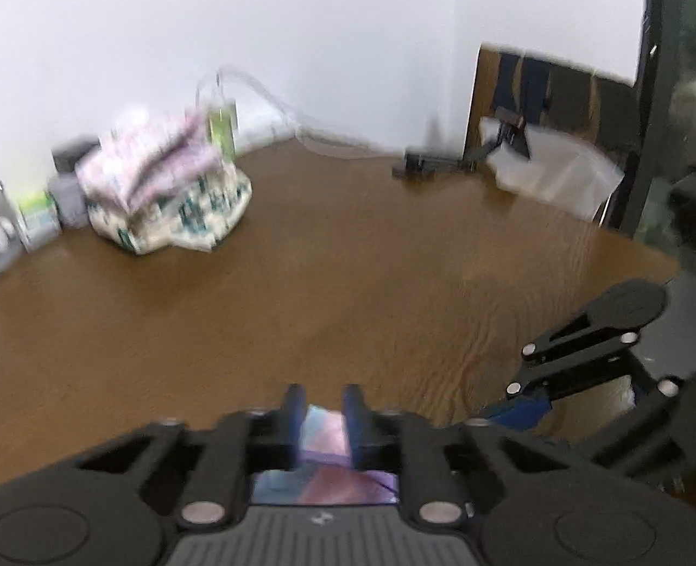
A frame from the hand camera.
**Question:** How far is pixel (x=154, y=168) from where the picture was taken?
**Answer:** ~35.8 cm

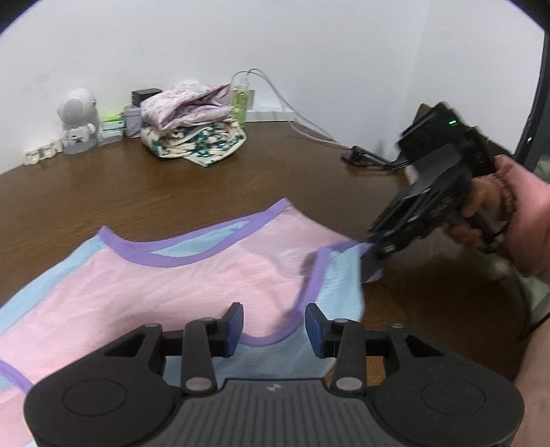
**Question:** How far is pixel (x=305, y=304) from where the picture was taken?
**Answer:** ~20.4 cm

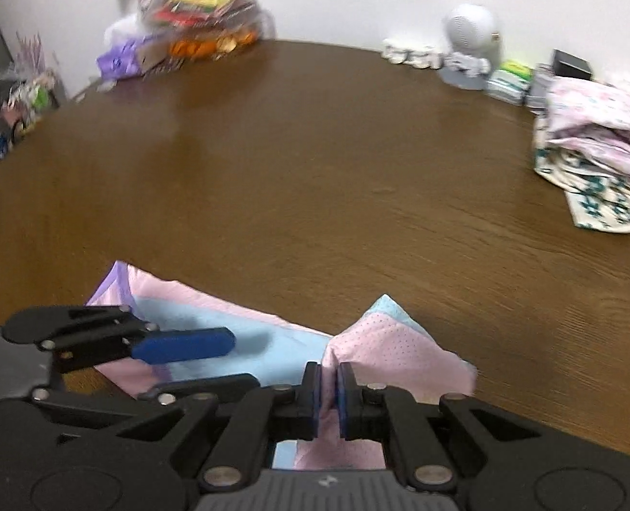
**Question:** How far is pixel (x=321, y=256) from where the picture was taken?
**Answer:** ~30.4 cm

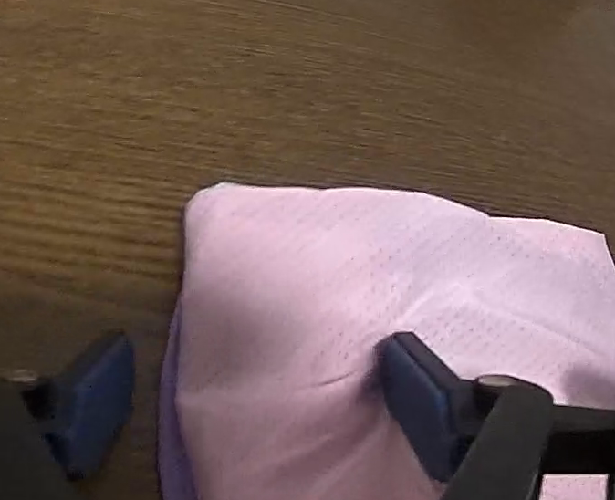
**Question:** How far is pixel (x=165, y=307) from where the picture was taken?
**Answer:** ~18.4 cm

